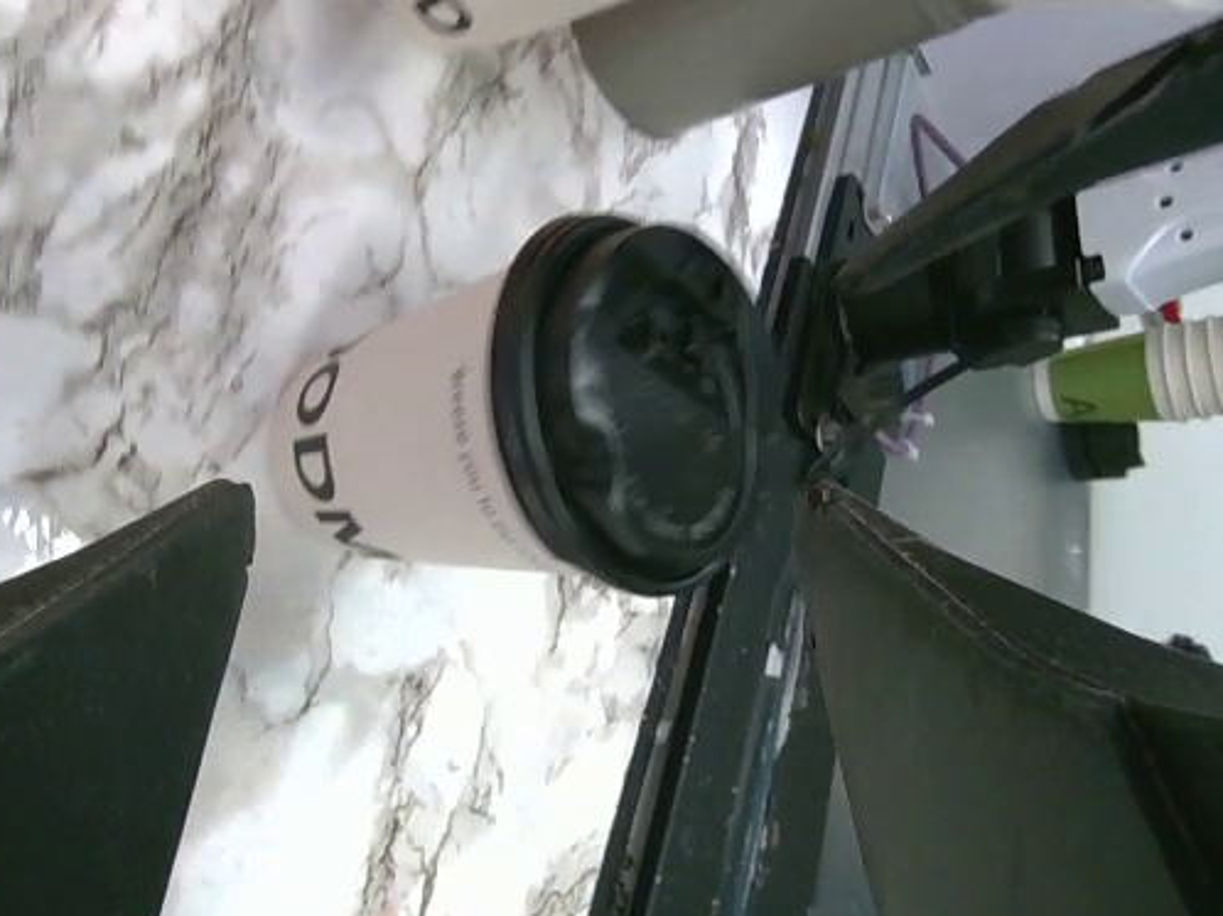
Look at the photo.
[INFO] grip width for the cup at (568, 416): 0.079 meters
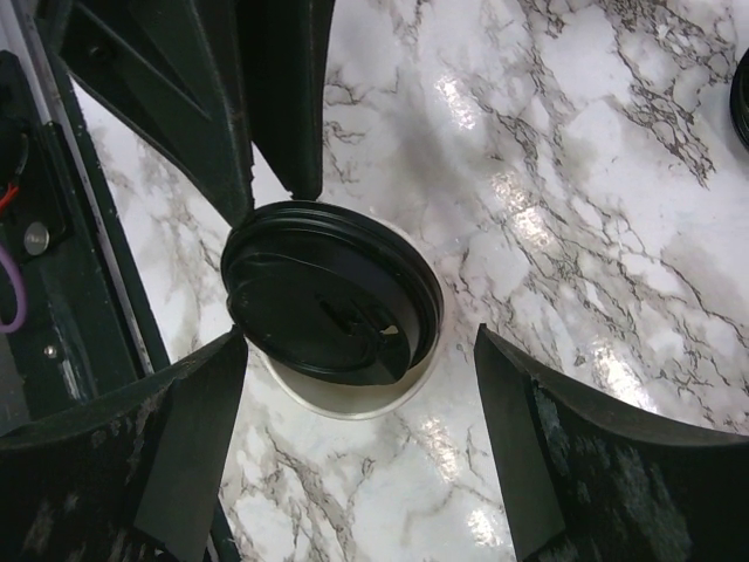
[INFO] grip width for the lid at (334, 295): 0.086 meters
